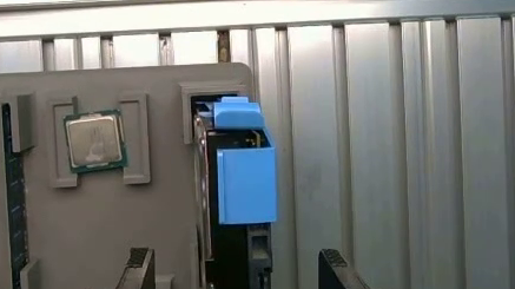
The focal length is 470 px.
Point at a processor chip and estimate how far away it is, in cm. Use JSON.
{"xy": [94, 132], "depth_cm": 29.7}
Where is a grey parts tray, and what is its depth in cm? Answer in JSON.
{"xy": [81, 223], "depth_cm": 31.1}
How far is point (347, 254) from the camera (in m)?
0.325
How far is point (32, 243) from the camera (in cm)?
31.0
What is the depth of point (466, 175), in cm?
32.7
